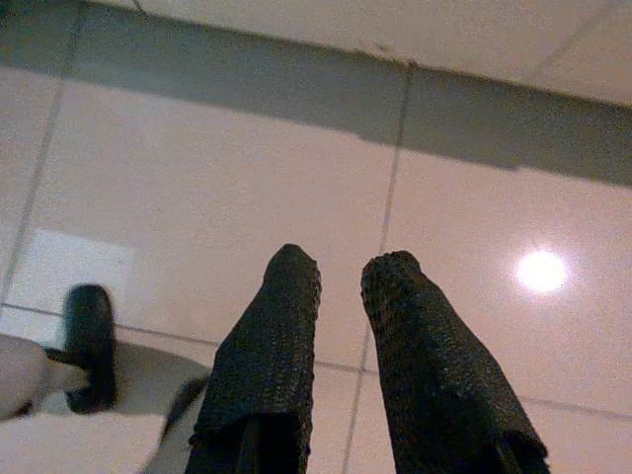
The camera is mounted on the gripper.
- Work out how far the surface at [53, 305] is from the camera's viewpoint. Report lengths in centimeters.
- About 61cm.
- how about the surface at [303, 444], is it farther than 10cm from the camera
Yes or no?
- No.
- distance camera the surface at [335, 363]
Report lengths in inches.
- About 24in.
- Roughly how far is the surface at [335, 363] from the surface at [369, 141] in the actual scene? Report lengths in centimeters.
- About 36cm.
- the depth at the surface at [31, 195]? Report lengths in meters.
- About 0.62m.
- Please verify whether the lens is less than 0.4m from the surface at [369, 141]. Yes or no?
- No.
